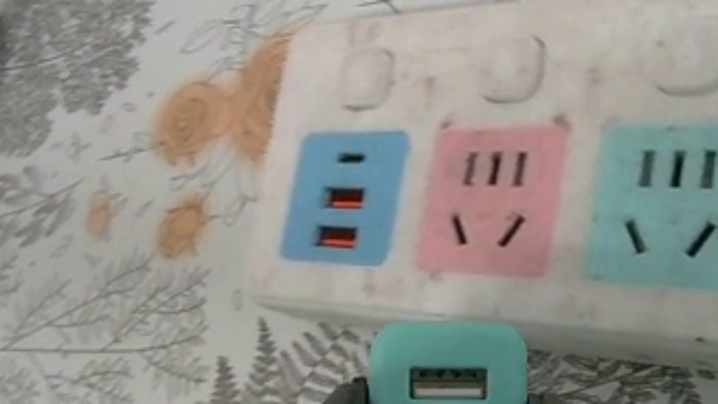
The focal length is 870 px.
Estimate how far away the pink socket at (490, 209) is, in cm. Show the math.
True span ≈ 3.3 cm
Edges: (483, 273), (501, 129)
Apparent span = sqrt((501 - 483)^2 + (273 - 129)^2) = 145 px
Depth = focal length * true span / apparent span = 870 * 3.3 / 145 = 19.8 cm
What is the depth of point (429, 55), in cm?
21.0
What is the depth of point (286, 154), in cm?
22.8
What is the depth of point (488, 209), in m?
0.193
